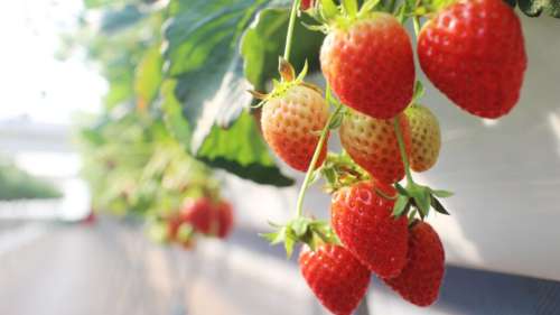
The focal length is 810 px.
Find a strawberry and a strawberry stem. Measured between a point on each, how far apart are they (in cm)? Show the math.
Strawberry: pixel (295, 120), depth: about 32.5 cm
Strawberry stem: pixel (316, 154), depth: about 31.1 cm
Offset across the image: about 1.6 cm
Depth offset = 32.5 - 31.1 = 1.4 cm
Straight-line distance = sqrt(offset across the image^2 + depth offset^2) = sqrt(1.6^2 + 1.4^2) = 2.1 cm
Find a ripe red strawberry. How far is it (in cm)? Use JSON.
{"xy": [370, 65], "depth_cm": 28.4}
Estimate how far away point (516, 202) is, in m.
0.395
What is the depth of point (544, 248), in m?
0.376
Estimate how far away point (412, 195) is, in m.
0.303
